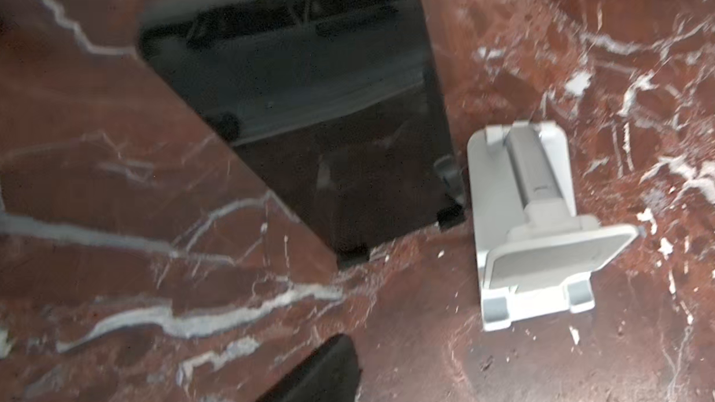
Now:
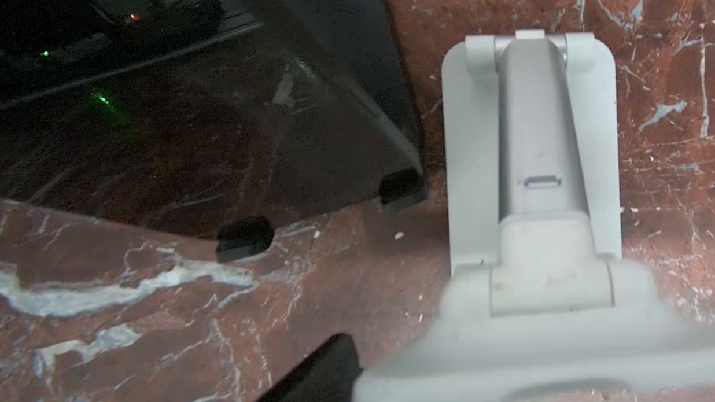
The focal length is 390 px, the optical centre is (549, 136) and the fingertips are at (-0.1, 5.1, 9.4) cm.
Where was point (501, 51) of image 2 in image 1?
[506, 134]
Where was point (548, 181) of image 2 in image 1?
[544, 188]
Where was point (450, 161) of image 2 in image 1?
[474, 202]
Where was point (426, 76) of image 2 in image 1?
[457, 151]
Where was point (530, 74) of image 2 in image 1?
[526, 142]
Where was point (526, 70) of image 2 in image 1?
[523, 140]
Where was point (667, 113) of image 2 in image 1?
[597, 165]
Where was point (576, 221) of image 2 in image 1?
[563, 204]
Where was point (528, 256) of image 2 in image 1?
[542, 215]
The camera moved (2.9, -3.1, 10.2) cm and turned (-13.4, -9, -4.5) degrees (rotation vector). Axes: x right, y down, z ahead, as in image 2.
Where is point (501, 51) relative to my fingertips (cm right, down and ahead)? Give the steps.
Same point in image 1: (506, 134)
Lens distortion: small
Corrected for the turn = (506, 134) rotated by (13.4, 9, 4.5) degrees = (571, 40)
Shift in x = 571 - 501 = 70 px
Pixels from centre = 571 - 549 = 22 px
Depth = (focal length * move right - pixels from centre * move ahead) / shift = (390 * 2.9 - 22 * 10.2) / 70 = (1131 - 224.4) / 70 = 906.6 / 70 = 13.0 cm
Right of the camera ~ -1.6 cm
Down from the camera ~ -2.6 cm
Offset = (right, down, depth) - fingertips = (-1.6, -2.6, 13.0) - (-0.1, 5.1, 9.4) = (-1.5, -7.7, 3.6) cm
Between the fingers? no
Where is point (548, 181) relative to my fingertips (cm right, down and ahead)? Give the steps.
Same point in image 1: (544, 188)
Lens distortion: small, but non-square pixels can throw off triangulation
Depth ~ 9.4 cm
Right of the camera = (x - centre x) * depth / focal length = (548 - 549) * 9.4 / 390 = 0.0 cm
Down from the camera = (y - centre y) * depth / focal length = (181 - 136) * 9.4 / 390 = 1.1 cm
Offset = (right, down, depth) - fingertips = (0.0, 1.1, 9.4) - (-0.1, 5.1, 9.4) = (0.1, -4.0, 0.0) cm
Between the fingers? no
